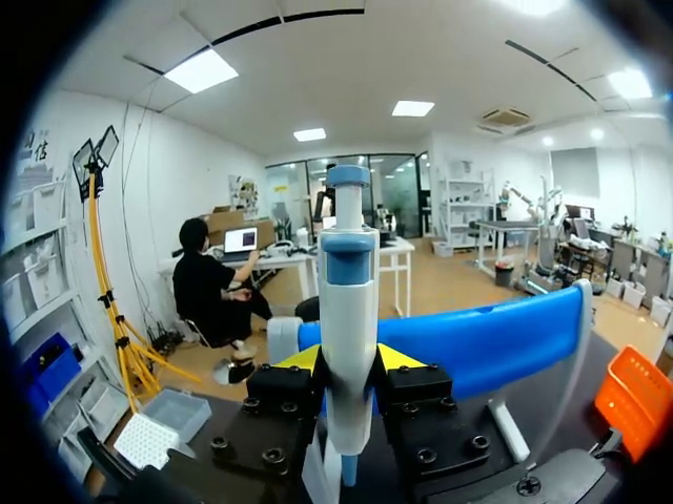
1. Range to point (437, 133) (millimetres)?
I'd estimate 3773 mm.
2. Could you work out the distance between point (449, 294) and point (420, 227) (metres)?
3.596 m or so.
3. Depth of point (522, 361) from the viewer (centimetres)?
I'd say 12.7 cm.
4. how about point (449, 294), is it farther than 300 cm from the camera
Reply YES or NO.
NO
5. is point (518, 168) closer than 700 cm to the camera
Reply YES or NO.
YES
